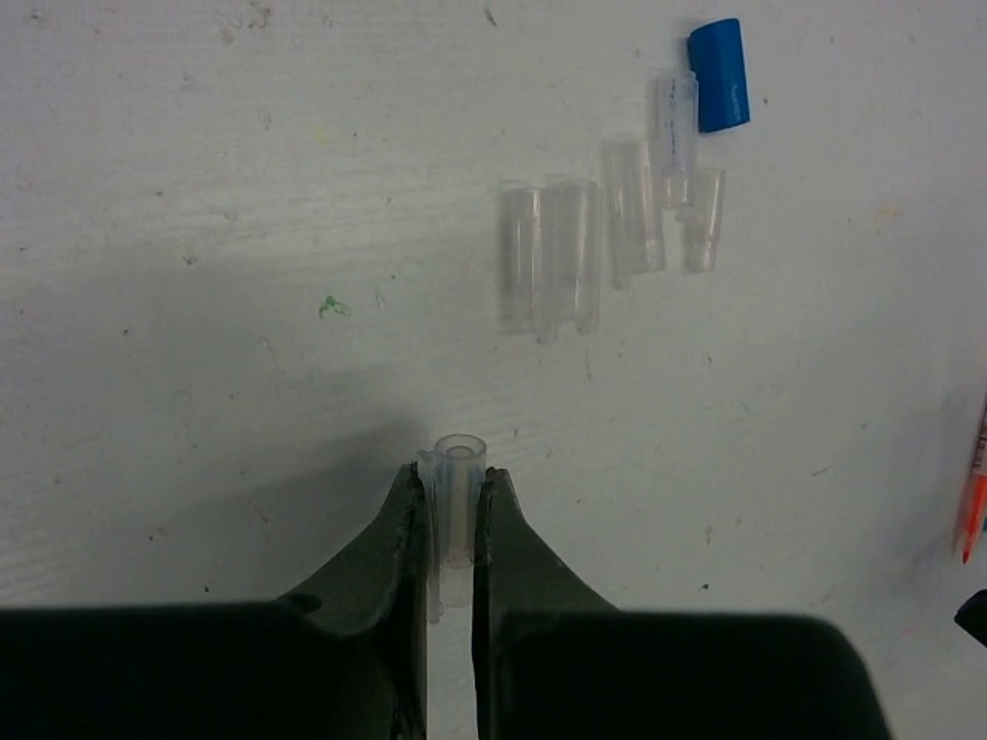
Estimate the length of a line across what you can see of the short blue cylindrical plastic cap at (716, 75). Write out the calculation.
Physical span ≈ 1.4 cm
Opposite edges: (698, 78), (744, 72)
Span in the image = √((744 - 698)² + (78 - 72)²) = 46 px
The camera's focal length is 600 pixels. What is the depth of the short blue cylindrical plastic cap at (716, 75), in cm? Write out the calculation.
Depth = focal length × physical span / span in the image = 600 × 1.4 / 46 = 18.3 cm
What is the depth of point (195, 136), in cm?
13.3
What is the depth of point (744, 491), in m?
0.229
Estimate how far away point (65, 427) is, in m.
0.129
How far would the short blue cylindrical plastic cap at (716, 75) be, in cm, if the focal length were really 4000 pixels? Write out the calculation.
Depth = focal length × physical span / span in the image = 4000 × 1.4 / 46 = 121.7 cm
